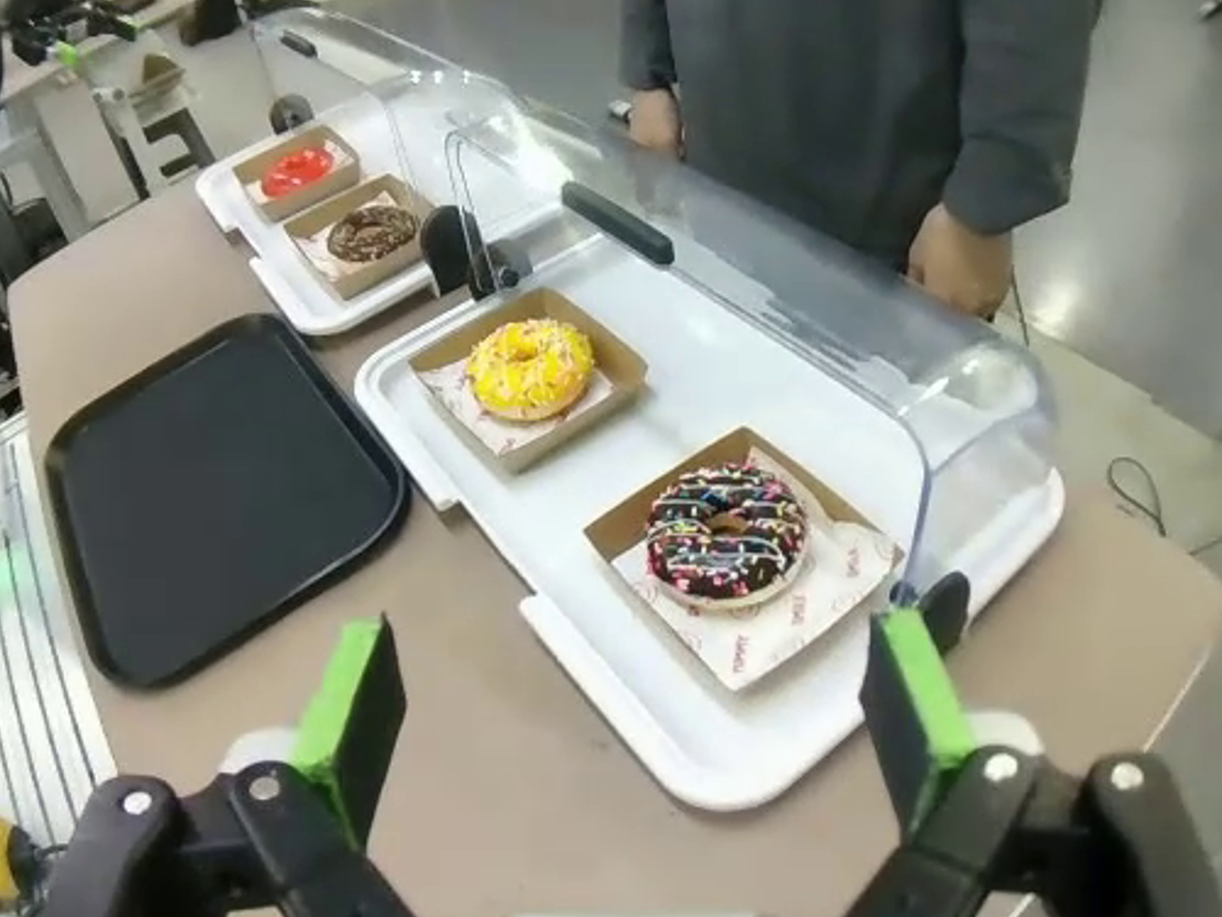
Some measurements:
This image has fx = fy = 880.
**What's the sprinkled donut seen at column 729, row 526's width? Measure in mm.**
Around 91 mm across.

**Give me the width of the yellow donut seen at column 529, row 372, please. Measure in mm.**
It's about 89 mm across.

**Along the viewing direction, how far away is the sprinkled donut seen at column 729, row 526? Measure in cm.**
Approximately 49.8 cm.

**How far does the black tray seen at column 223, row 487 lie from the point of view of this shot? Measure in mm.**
I'd estimate 641 mm.

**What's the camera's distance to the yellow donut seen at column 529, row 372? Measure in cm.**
62.3 cm.

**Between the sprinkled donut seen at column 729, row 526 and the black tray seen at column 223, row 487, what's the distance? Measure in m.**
It comes to 0.394 m.

